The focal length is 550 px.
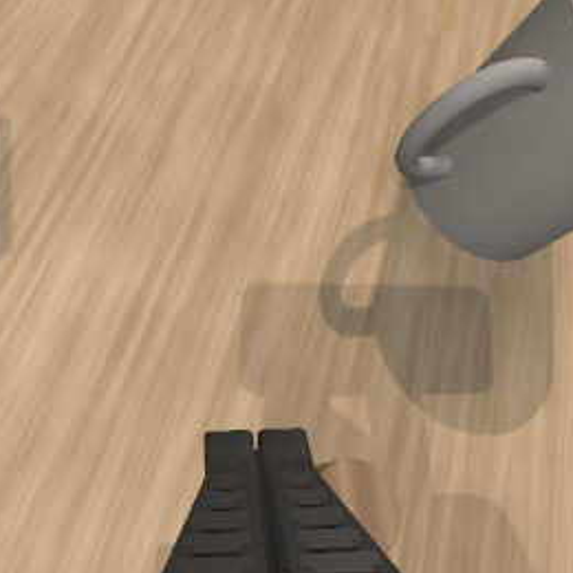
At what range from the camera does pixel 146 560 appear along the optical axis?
0.569ft

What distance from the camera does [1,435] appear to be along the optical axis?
171mm

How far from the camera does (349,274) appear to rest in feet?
0.817

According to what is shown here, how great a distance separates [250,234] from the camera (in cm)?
23.8

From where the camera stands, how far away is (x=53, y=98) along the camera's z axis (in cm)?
22.7

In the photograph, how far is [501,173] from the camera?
24.0cm

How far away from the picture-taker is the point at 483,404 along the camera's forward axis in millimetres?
249

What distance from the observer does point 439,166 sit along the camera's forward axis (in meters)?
0.255
